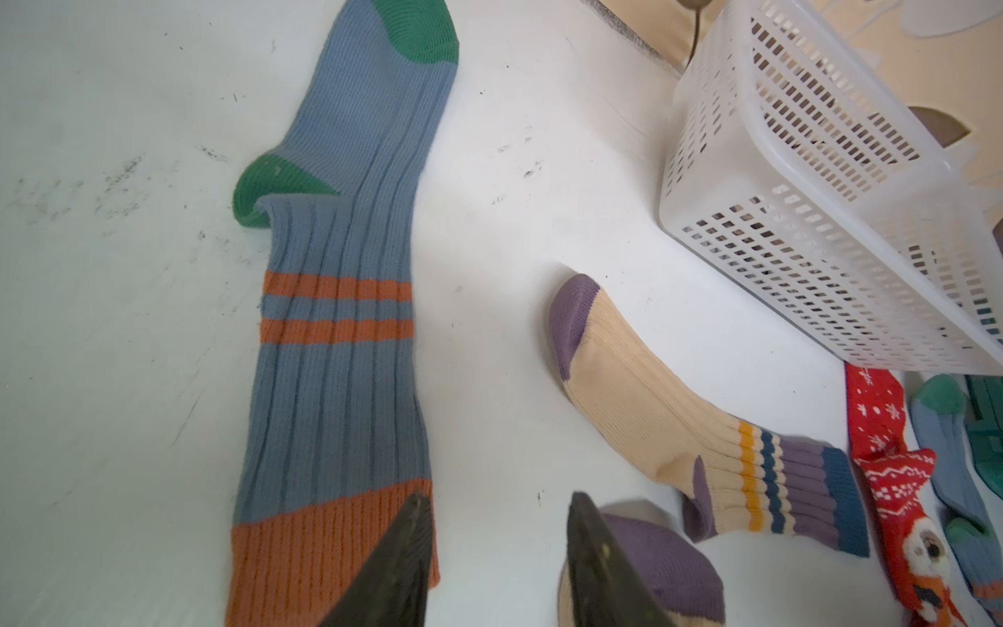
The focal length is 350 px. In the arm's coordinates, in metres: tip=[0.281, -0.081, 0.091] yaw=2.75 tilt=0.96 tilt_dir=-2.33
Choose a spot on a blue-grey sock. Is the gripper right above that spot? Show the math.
Blue-grey sock: at (336, 325)
Where the gripper would land: (420, 493)
Offset right in the image ≈ -0.047 m
Offset up in the image ≈ 0.067 m
Image right, in the arm's axes = (cos(yaw), sin(yaw)) = (cos(2.75), sin(2.75)) = (-0.924, 0.382)
Image up, in the arm's axes = (-sin(yaw), cos(yaw)) = (-0.382, -0.924)
Move = offset right × image right + offset up × image up = -0.047 × (-0.924, 0.382) + 0.067 × (-0.382, -0.924) = (0.018, -0.080) m
New position = tip + move = (0.281, -0.081) + (0.018, -0.080) = (0.299, -0.161) m
Distance to move = √(0.018² + (-0.080)²) = 0.082 m
Lined up (within 0.02 m)? 0.082 ≥ 0.02, so no
